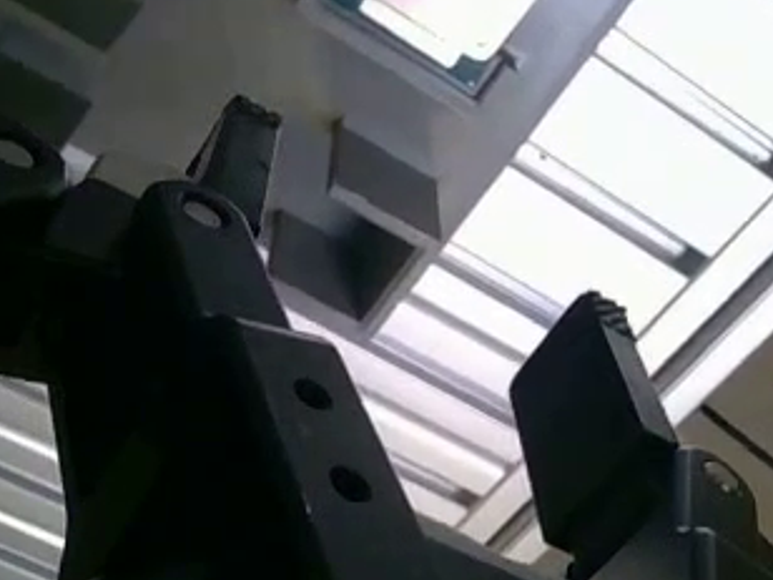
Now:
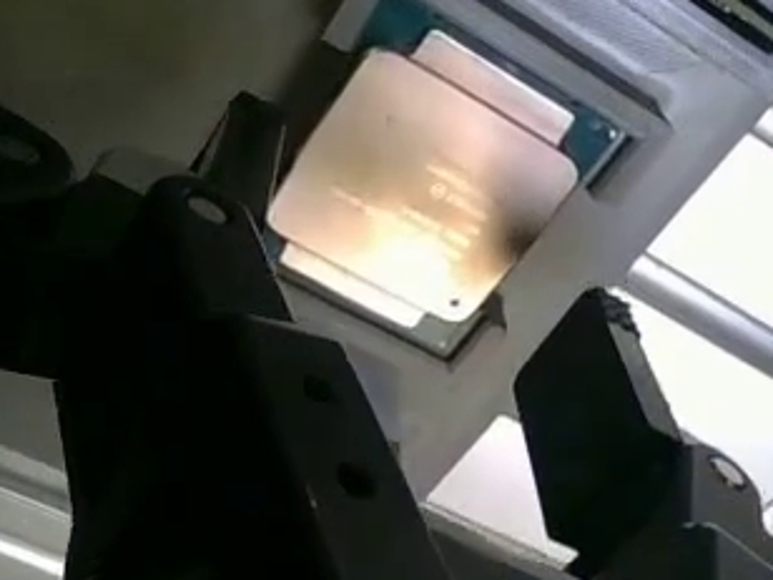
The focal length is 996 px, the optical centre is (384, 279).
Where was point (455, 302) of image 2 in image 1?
[482, 44]
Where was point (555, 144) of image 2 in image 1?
out of view
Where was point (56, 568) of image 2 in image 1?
hidden
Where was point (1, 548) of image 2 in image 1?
hidden
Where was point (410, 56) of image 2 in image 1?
out of view
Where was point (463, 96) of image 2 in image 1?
out of view
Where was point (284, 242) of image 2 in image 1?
out of view
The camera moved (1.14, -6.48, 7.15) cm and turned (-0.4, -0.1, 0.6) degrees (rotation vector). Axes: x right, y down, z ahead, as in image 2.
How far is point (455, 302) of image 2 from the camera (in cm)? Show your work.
Same point in image 1: (482, 44)
Lens distortion: small
Corrected for the turn = (482, 44) rotated by (0.4, 0.1, -0.6) degrees = (481, 36)
Disparity in y = 36 - 302 = -266 px
Pixels from centre = 36 - 279 = -243 px
Depth = (focal length * move down - pixels from centre * move ahead) / disparity = (996 * (-6.48) - (-243) * 7.15) / (-266) = (-6454.08 - (-1737.45)) / (-266) = -4716.63 / (-266) = 17.7 cm
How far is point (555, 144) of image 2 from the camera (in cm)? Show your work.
Same point in image 1: out of view, so can't triangulate
Depth by eye ≈ 16.2 cm
